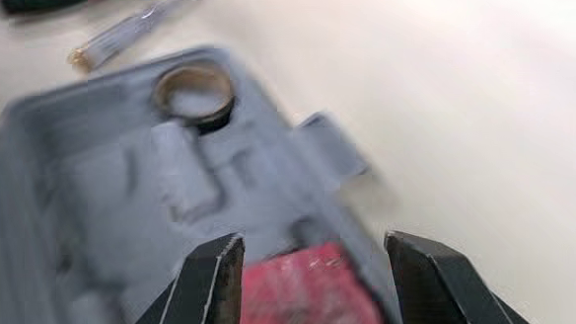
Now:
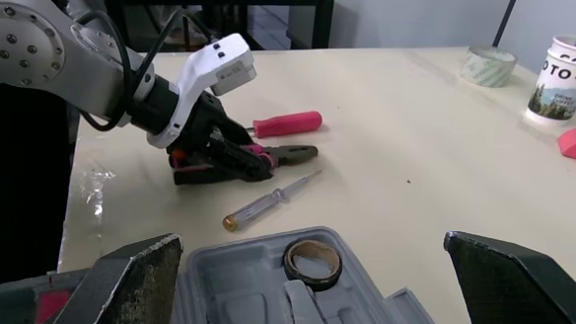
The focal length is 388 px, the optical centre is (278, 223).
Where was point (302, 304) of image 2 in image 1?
[176, 154]
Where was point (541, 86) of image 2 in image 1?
out of view
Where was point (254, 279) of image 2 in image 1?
[116, 129]
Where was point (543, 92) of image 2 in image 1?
out of view
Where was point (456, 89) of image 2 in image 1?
out of view
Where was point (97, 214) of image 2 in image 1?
out of view
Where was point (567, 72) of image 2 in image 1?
out of view
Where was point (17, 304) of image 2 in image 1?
out of view
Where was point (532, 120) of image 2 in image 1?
out of view
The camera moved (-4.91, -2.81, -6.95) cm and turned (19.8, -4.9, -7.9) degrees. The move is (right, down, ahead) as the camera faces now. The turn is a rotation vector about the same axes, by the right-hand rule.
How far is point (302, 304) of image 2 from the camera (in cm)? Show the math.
Same point in image 1: (176, 154)
Lens distortion: small
Corrected for the turn = (176, 154) rotated by (-19.8, 4.9, 7.9) degrees = (212, 278)
Parallax in x = 212 - 302 = -90 px
Pixels from centre = 212 - 278 = -66 px
Depth = (focal length · move right - pixels from centre · move ahead) / parallax = (388 · (-4.91) - (-66) · (-6.95)) / (-90) = (-1905.08 - 458.7) / (-90) = -2363.78 / (-90) = 26.3 cm
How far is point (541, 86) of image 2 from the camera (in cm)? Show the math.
Same point in image 1: out of view, so can't triangulate
Depth by eye ≈ 54.5 cm
